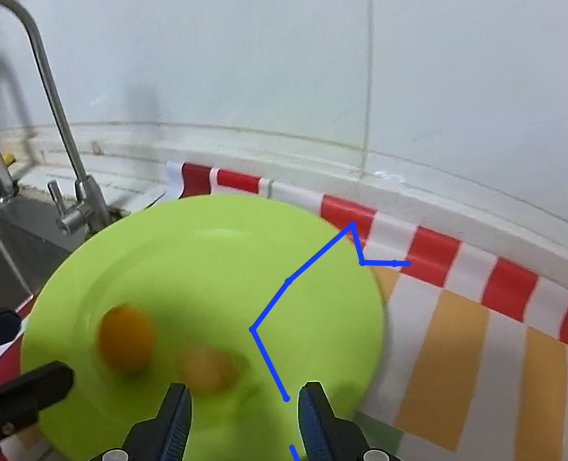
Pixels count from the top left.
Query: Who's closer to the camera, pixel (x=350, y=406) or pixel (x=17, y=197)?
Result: Should be pixel (x=350, y=406).
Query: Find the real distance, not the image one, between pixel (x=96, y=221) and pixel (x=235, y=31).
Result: Estimated: 20.6 cm.
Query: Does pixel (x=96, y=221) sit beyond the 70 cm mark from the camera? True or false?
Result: false
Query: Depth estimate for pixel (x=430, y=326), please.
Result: Depth: 19.6 cm.
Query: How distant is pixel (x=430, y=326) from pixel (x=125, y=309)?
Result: Roughly 17.9 cm in a straight line.
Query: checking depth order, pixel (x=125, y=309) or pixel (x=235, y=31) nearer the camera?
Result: I'd say pixel (x=125, y=309).
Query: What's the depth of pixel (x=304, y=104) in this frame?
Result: Looks like 25.1 cm.
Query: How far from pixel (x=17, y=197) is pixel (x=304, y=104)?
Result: It comes to 42.8 cm.
